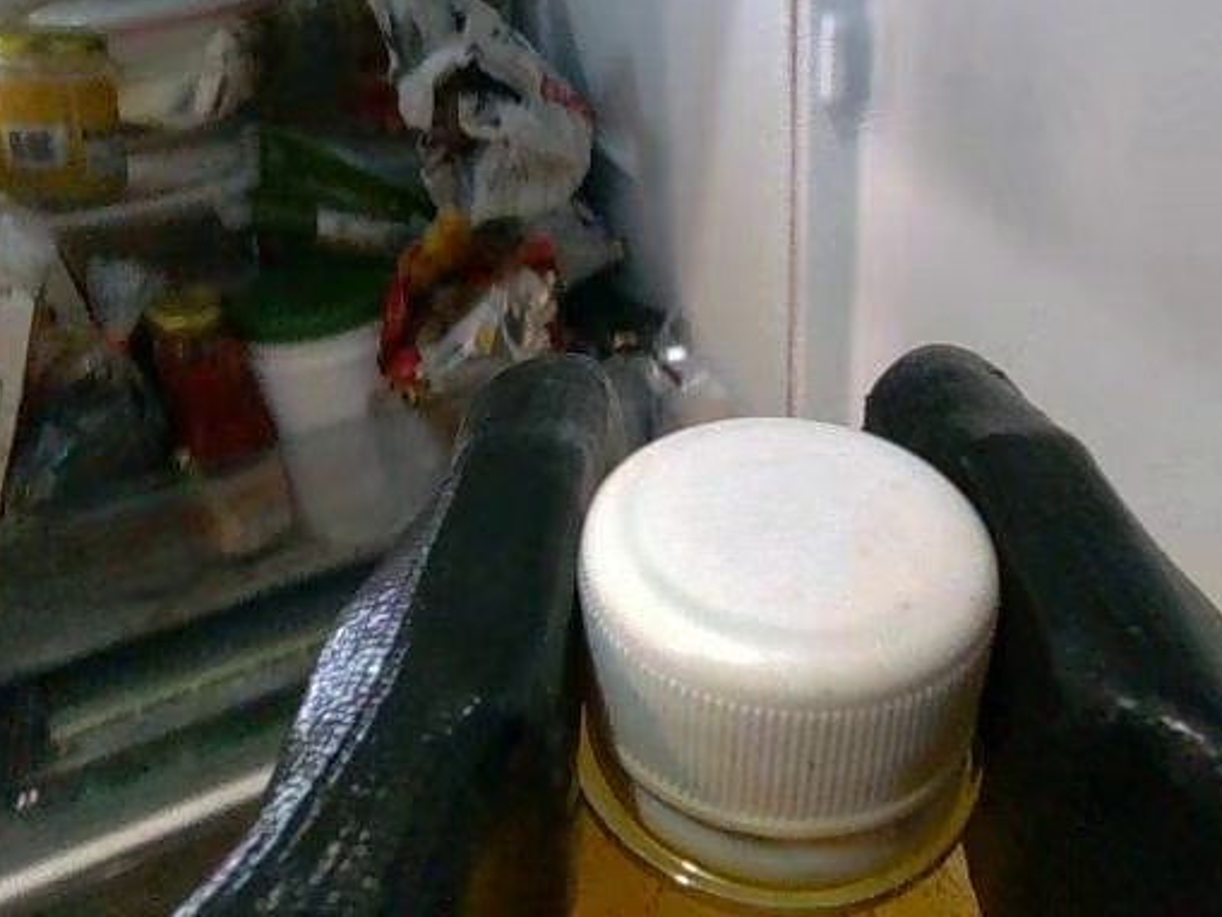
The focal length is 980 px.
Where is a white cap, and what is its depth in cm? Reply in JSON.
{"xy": [791, 582], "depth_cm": 6.2}
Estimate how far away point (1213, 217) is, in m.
0.221
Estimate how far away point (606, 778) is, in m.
0.067
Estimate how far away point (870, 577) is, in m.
0.063
